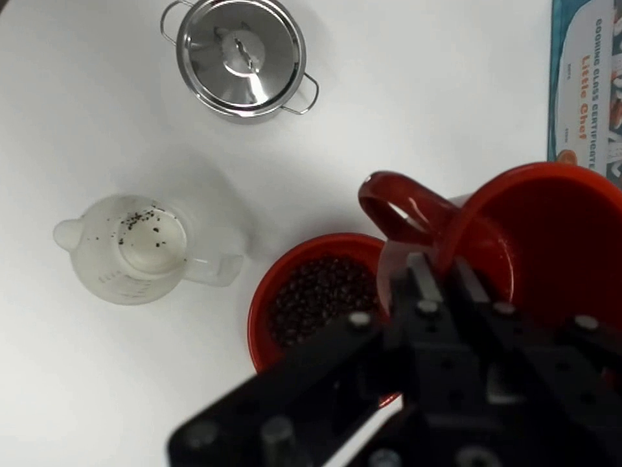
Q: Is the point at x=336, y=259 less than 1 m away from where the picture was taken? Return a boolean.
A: true
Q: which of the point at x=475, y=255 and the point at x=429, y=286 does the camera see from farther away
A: point at x=475, y=255
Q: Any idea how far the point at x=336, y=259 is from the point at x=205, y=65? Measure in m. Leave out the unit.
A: 0.196
